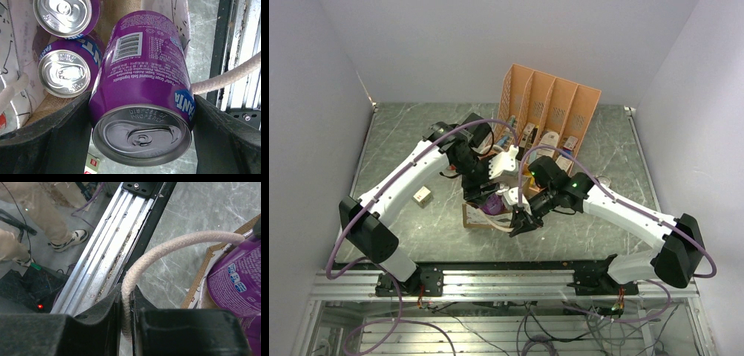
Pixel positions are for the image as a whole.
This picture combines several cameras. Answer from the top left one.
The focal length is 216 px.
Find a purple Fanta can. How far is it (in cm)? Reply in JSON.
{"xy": [144, 86], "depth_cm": 10.9}
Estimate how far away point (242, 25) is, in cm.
34.7
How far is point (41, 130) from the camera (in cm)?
8.4
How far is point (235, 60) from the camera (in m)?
0.366
